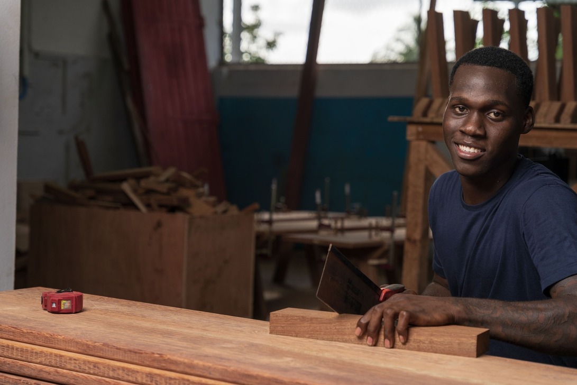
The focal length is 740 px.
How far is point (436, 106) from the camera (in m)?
4.145
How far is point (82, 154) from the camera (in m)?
6.387
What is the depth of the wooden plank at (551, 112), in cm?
381.4
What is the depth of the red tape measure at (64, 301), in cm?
213.7
